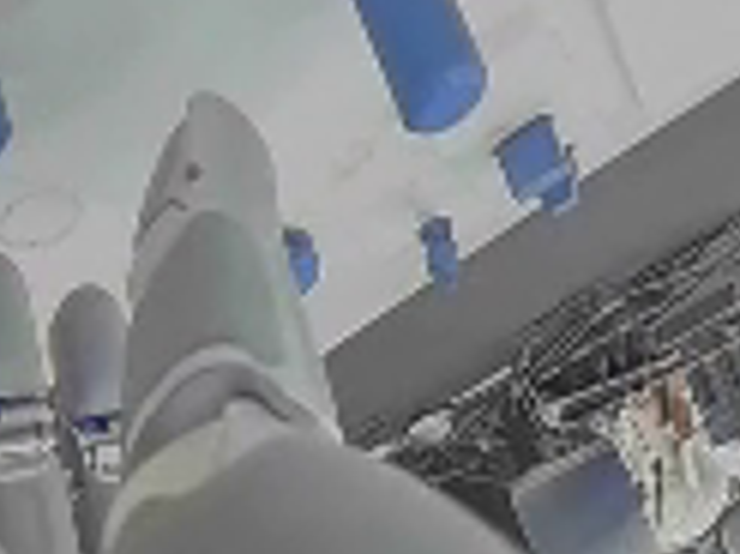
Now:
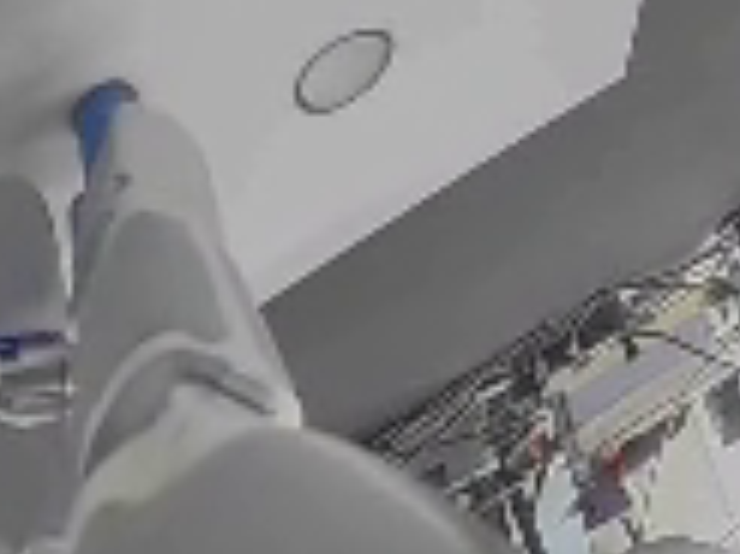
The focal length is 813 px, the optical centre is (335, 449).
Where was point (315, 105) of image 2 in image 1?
out of view
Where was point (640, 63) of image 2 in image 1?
out of view
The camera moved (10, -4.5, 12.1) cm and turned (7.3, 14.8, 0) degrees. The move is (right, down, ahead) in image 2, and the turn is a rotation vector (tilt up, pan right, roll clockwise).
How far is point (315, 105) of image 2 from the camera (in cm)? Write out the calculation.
Match in image 1: out of view, so can't triangulate
Depth by eye ≈ 17.0 cm
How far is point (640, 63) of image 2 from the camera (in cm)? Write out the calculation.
Match in image 1: out of view, so can't triangulate
Depth by eye ≈ 25.5 cm
